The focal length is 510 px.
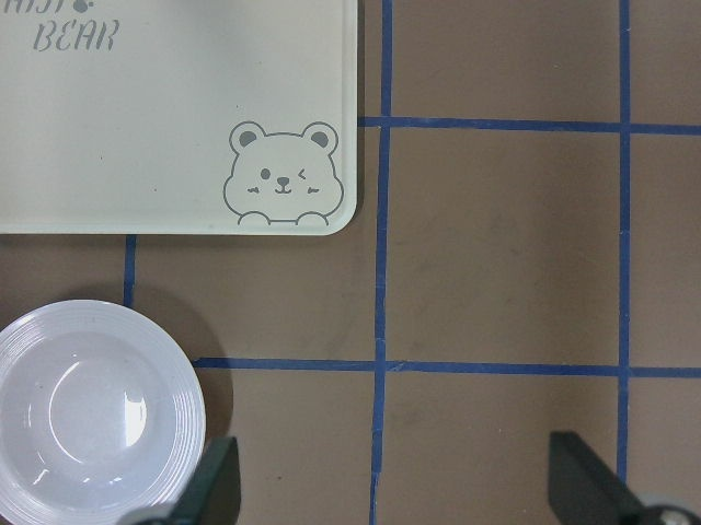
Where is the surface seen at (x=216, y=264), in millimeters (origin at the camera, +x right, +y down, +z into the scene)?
(-134, 2, 500)

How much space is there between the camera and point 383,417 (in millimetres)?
499

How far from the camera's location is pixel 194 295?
1.639 feet

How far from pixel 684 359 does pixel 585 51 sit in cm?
32.0

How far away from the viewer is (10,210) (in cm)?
49.7

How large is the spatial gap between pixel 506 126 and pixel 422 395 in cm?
27.8

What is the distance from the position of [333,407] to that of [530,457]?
0.199 metres

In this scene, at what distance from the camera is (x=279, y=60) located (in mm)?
501

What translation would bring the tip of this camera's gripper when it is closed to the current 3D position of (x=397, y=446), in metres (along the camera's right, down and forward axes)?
(0.031, 0.123, 0.338)

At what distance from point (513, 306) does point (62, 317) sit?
42.5 centimetres

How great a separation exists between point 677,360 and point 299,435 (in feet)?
1.245

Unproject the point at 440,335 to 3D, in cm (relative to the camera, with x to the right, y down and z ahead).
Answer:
(8.6, 7.1, 50.0)

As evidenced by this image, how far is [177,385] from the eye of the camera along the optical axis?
46.7 cm

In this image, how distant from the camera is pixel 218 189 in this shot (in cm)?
49.9

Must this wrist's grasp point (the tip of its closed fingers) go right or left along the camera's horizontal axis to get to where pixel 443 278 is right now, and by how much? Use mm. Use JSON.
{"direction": "right", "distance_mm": 77}

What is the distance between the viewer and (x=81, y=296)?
1.638 ft

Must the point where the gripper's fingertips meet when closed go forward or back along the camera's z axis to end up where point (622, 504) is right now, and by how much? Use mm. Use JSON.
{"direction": "back", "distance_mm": 49}

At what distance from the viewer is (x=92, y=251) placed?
0.499m

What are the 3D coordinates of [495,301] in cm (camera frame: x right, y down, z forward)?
(14.0, 3.8, 50.1)

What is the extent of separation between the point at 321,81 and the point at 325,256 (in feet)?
0.566

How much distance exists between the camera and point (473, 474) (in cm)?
49.8

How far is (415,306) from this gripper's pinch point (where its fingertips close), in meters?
0.344
